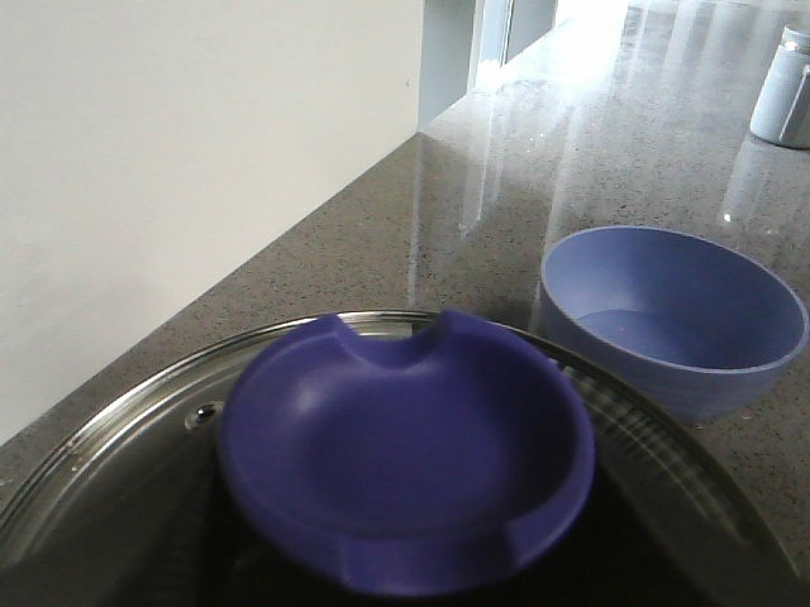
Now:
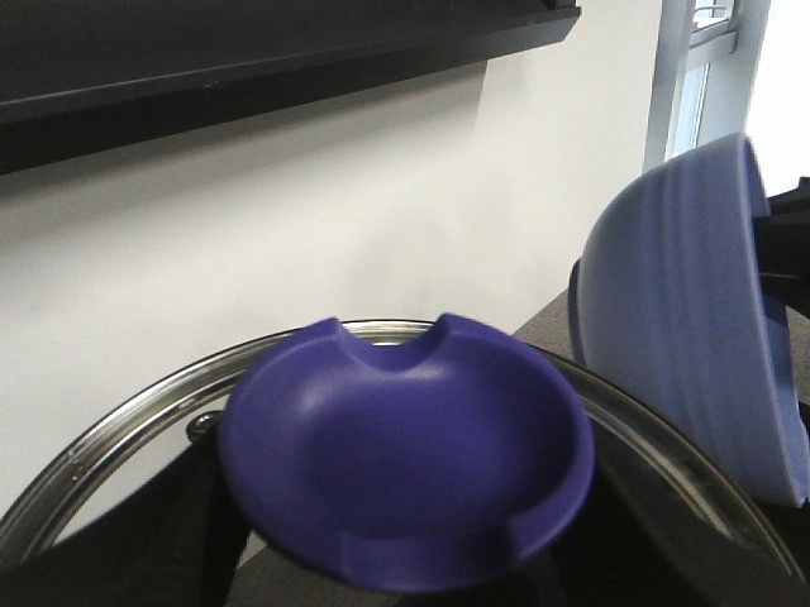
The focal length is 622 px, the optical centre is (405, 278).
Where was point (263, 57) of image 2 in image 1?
out of view
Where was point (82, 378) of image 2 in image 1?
out of view
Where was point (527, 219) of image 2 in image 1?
[244, 100]
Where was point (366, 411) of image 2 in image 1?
moved
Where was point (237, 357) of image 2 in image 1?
moved
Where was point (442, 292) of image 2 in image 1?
[84, 207]
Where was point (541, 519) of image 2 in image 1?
on the gripper
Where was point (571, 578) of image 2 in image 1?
on the gripper
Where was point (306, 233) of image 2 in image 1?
out of view
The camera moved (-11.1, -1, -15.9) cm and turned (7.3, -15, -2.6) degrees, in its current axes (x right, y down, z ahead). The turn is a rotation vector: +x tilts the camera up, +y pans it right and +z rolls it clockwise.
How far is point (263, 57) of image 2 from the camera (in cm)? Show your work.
Match in image 1: out of view, so can't triangulate
Estimated depth ≈ 26.3 cm
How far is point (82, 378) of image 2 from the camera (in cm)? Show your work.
Match in image 1: out of view, so can't triangulate
Estimated depth ≈ 30.4 cm
